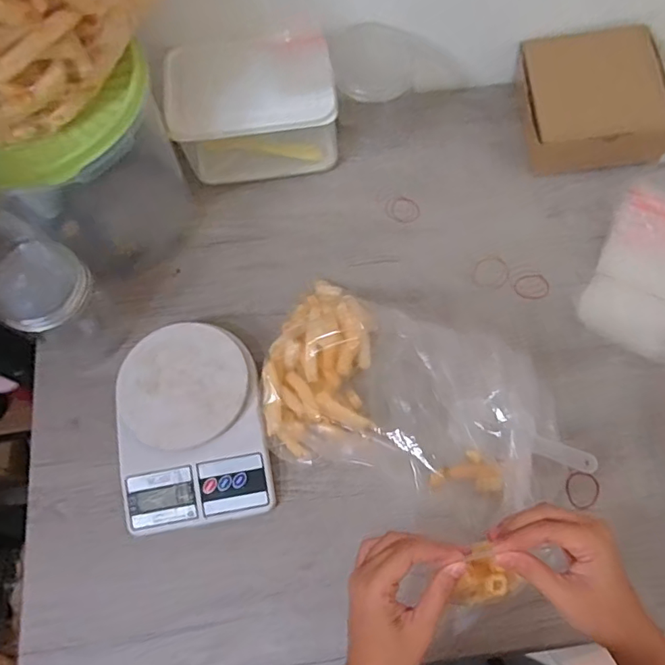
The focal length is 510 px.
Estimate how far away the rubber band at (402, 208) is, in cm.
62.9
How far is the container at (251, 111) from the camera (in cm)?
60.0
